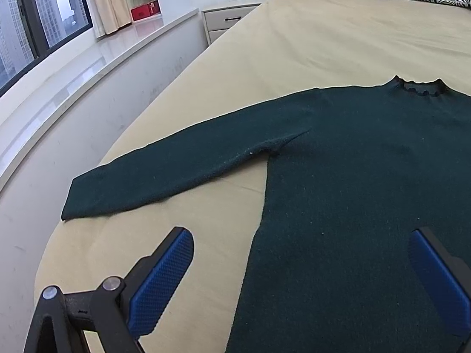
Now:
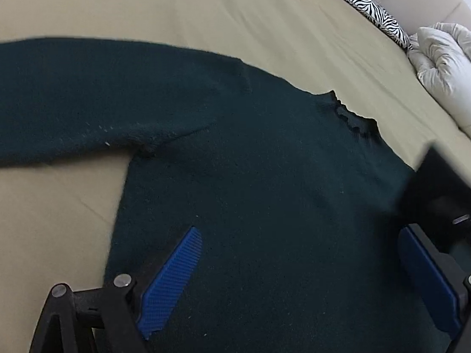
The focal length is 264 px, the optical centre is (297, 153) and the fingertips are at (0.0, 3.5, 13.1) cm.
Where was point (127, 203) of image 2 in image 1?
[270, 180]
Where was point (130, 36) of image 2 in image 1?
[241, 107]
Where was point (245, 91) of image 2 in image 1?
[327, 105]
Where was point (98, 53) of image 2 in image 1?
[226, 121]
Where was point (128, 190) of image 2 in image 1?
[270, 174]
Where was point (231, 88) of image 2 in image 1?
[318, 107]
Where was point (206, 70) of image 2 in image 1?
[297, 104]
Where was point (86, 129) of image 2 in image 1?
[236, 152]
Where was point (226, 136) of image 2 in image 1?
[321, 131]
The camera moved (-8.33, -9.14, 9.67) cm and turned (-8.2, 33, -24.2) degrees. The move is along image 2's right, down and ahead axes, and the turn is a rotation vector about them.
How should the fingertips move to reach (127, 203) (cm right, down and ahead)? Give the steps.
Same point in image 1: (270, 180)
Lens distortion: significant, but it mostly cancels in the depth
Corrected for the turn = (270, 180) rotated by (8.2, -33, 24.2) degrees = (87, 88)
Parallax in y = 88 - 203 = -115 px
Pixels from centre = 88 - 153 = -65 px
Depth = (focal length * move down - pixels from centre * move ahead) / parallax = (264 * (-9.14) - (-65) * 9.67) / (-115) = (-2412.96 - (-628.55)) / (-115) = -1784.41 / (-115) = 15.5 cm
Right of the camera: about -11.9 cm
Down from the camera: about 3.5 cm
Offset = (right, down, depth) - fingertips = (-11.9, 3.5, 15.5) - (0.0, 3.5, 13.1) = (-11.9, 0.0, 2.4) cm
Would the fingertips close on that exact spot? no
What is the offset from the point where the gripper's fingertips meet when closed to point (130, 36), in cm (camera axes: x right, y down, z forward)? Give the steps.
Same point in image 1: (241, 107)
Lens distortion: too large to triangulate
Depth by eye: about 22.8 cm
Right of the camera: about -18.5 cm
Down from the camera: about -12.9 cm
Offset = (right, down, depth) - fingertips = (-18.5, -12.9, 22.8) - (0.0, 3.5, 13.1) = (-18.5, -16.4, 9.7) cm
Would the fingertips close on that exact spot? no
